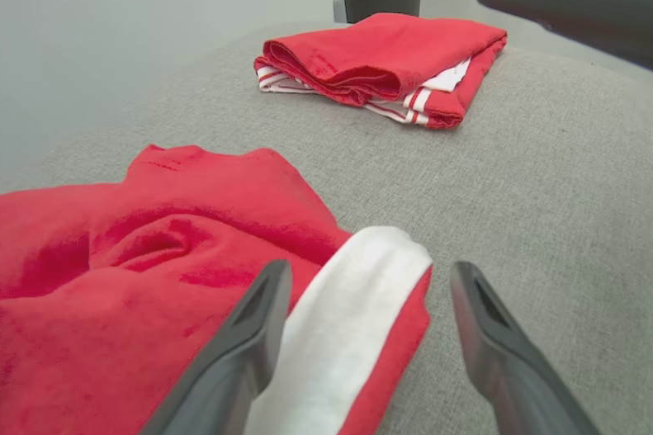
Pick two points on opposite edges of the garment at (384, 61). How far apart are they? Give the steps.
True size ≈ 17.9 cm
Endpoints: (271, 39), (481, 80)
Size in the image = √((481 - 271)² + (80 - 39)²) = 214 px
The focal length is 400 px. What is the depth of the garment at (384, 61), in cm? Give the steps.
Depth = focal length × true size / size in the image = 400 × 17.9 / 214 = 33.5 cm
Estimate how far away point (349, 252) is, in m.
0.13
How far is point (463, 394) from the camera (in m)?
0.17
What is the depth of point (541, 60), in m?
0.40
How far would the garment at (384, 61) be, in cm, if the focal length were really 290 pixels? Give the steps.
Depth = focal length × true size / size in the image = 290 × 17.9 / 214 = 24.3 cm
